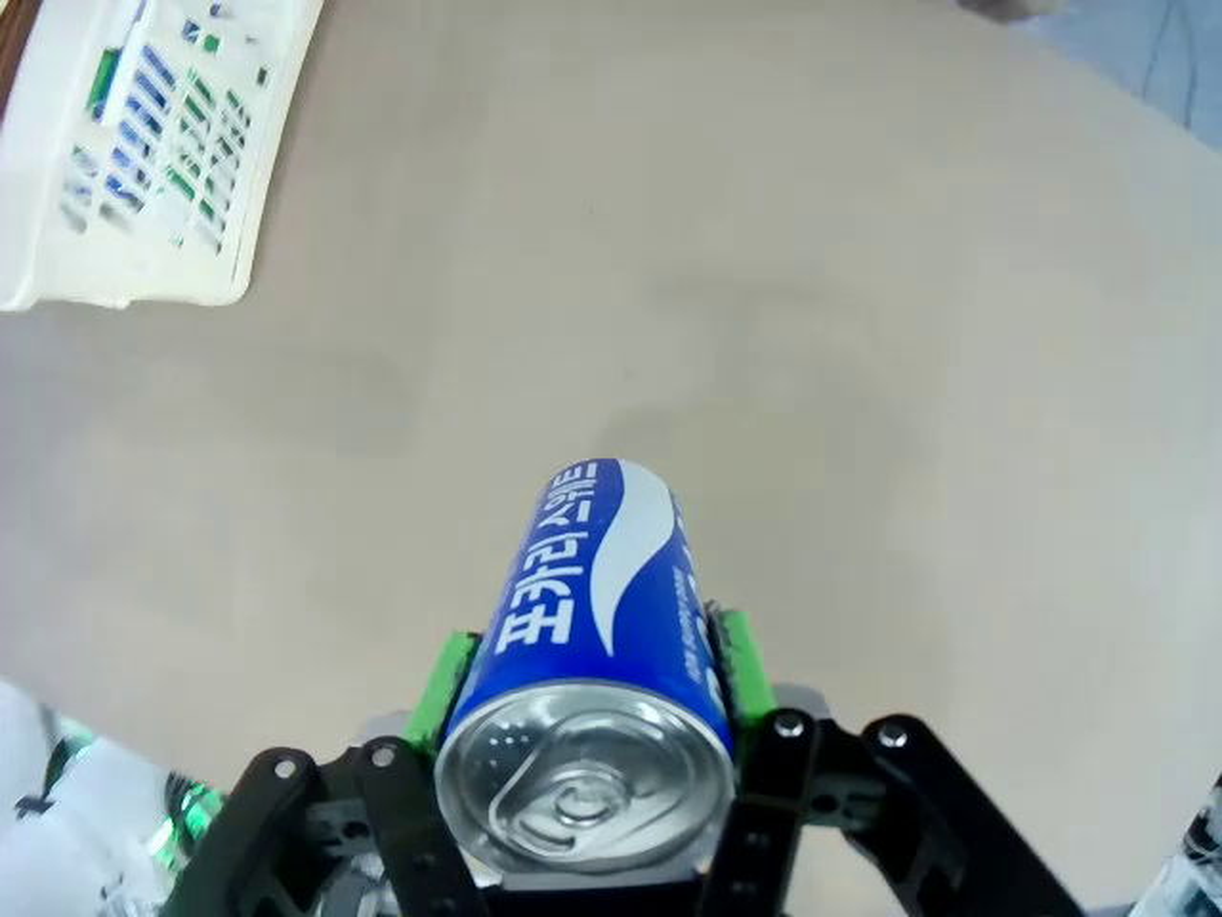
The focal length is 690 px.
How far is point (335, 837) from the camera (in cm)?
10.2
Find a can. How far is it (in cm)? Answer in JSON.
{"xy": [583, 763], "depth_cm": 10.9}
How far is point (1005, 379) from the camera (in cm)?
32.4
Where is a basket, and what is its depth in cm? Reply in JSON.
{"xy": [142, 128], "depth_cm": 21.7}
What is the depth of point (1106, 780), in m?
0.366
